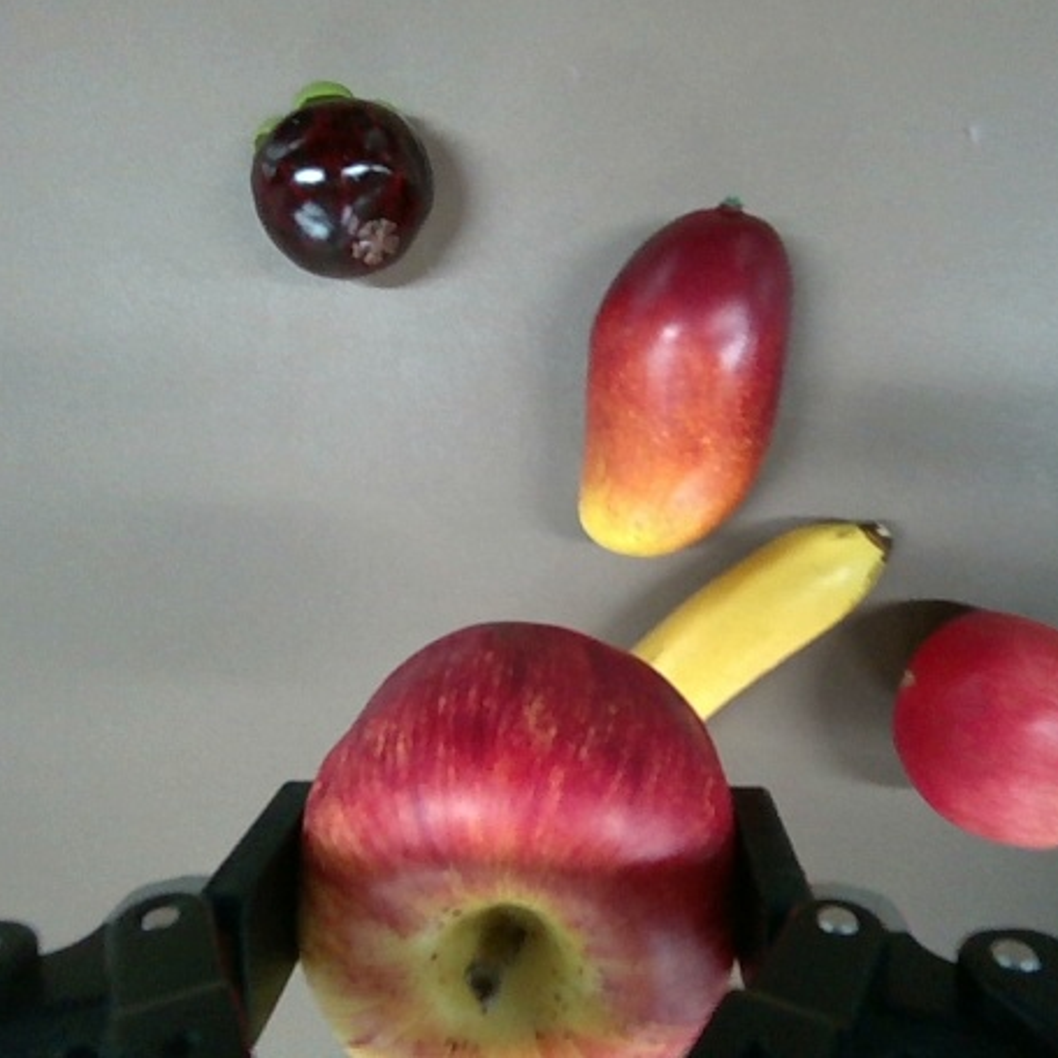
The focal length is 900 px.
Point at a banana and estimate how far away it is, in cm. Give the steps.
Location: (787, 592)
Edges: (739, 562), (800, 646)
Span in pixels = sqrt((800 - 739)^2 + (646 - 562)^2) = 104 px
True span: about 3.7 cm
Distance = focal length * true span / span in pixels = 900 * 3.7 / 104 = 32.0 cm
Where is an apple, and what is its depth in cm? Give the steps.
Location: (518, 836)
Edges: (302, 839), (734, 839)
Span in pixels = 734 - 302 = 432 px
True span: about 6.3 cm
Distance = focal length * true span / span in pixels = 900 * 6.3 / 432 = 13.1 cm
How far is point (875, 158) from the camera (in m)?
0.32
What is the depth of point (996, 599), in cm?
34.3
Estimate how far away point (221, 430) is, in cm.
36.2
